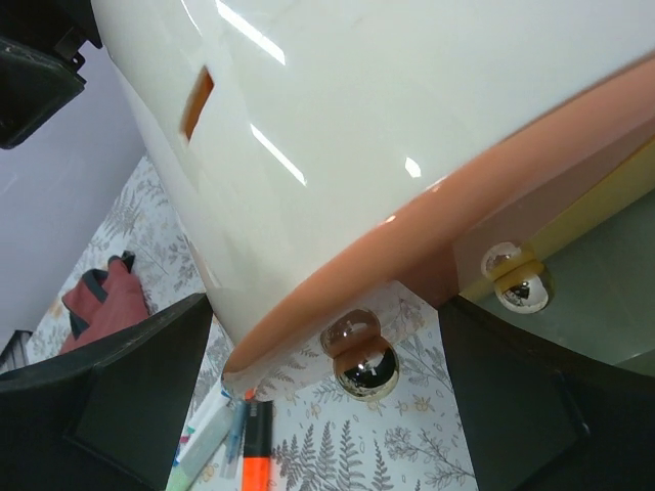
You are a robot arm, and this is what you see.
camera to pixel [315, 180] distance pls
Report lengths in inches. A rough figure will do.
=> 3
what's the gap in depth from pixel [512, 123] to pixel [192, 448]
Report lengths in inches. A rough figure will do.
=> 14
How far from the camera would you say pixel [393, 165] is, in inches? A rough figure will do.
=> 3
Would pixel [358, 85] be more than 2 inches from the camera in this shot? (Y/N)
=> Y
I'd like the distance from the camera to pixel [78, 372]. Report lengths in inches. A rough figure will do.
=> 3
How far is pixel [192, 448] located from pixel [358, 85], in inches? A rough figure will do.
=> 17
